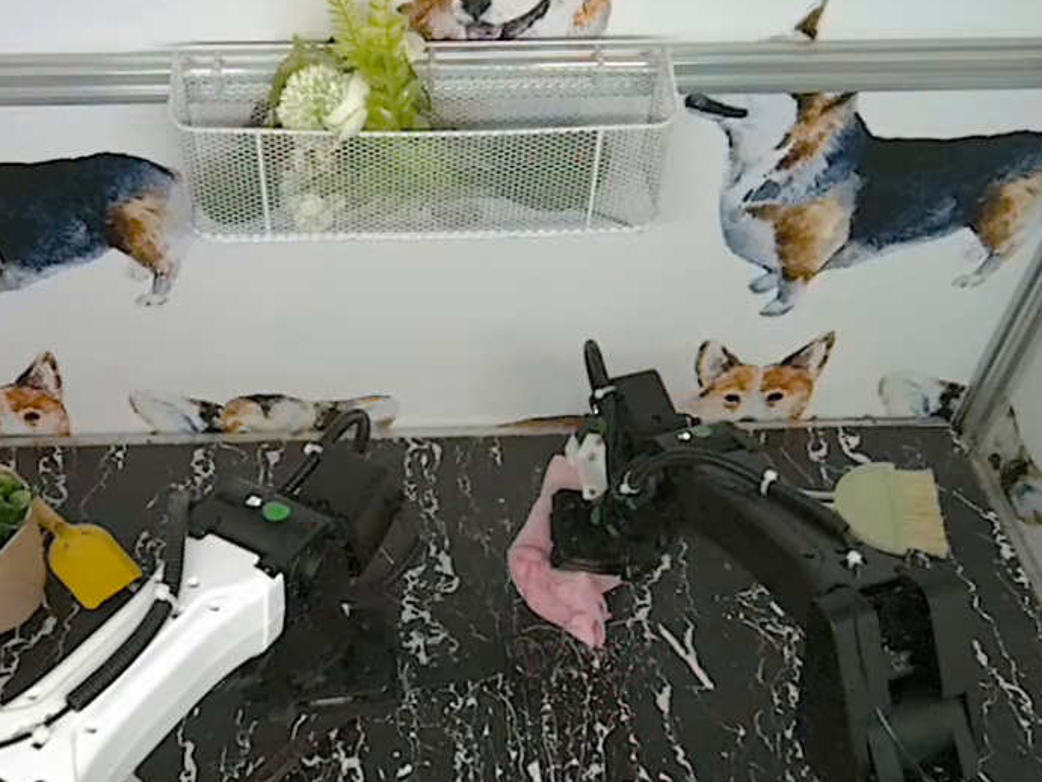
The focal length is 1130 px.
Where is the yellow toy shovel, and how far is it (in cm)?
(94, 569), 111.8 cm
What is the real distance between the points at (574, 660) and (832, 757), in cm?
40.5
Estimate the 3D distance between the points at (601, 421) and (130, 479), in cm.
53.5
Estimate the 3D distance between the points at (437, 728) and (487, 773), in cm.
6.2
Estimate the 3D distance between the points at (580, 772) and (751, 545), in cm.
31.8
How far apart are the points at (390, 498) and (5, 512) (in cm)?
43.7
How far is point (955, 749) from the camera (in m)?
0.674
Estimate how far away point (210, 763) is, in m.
0.990
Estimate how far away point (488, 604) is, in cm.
109.8
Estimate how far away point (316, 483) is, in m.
0.714
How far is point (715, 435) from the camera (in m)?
0.850
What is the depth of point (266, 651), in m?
0.617
